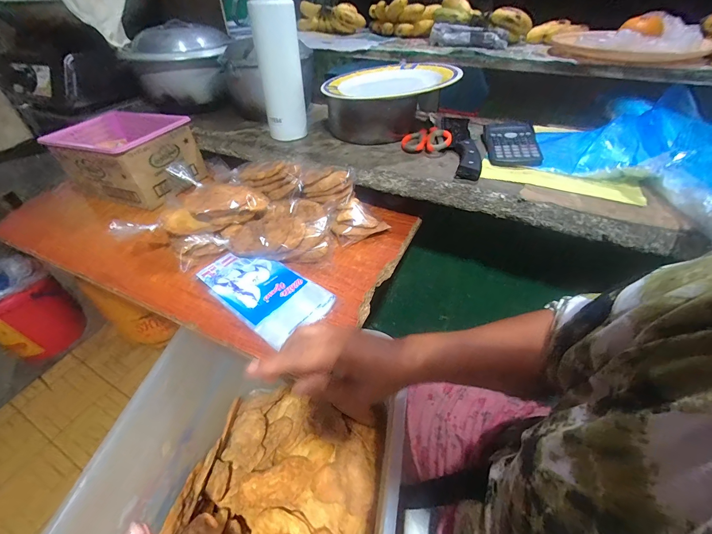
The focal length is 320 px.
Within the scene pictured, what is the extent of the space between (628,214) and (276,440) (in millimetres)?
592

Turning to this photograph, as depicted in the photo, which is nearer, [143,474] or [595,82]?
[143,474]

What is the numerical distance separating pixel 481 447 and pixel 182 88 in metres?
0.894

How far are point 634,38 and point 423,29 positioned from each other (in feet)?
1.544

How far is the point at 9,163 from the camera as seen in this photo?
92.2cm

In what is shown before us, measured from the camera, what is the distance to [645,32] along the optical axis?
0.515 m

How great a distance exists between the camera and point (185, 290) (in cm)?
46.9

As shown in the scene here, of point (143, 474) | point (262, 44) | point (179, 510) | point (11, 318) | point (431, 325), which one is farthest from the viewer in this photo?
point (11, 318)

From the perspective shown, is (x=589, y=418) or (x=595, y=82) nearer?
(x=589, y=418)

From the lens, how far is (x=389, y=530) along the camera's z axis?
0.315 metres

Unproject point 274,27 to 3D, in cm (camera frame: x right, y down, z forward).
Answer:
(-13.0, -38.1, 51.0)

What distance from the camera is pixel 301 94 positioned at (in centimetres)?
59.9

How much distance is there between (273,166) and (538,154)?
413 mm

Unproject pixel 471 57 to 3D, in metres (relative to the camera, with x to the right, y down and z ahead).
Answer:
(0.229, -0.416, 0.639)

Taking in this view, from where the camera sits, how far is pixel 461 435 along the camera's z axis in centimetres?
46.9

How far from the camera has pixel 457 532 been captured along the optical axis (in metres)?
0.368

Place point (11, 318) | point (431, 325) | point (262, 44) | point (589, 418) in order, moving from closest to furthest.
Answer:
point (589, 418)
point (262, 44)
point (431, 325)
point (11, 318)

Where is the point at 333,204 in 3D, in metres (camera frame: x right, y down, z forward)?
(-0.037, -0.100, 0.517)

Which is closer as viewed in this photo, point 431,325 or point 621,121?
point 621,121

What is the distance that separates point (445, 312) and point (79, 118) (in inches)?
41.34

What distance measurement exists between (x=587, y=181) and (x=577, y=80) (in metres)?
0.237

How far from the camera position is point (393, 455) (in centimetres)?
36.2

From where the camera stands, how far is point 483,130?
2.005 ft
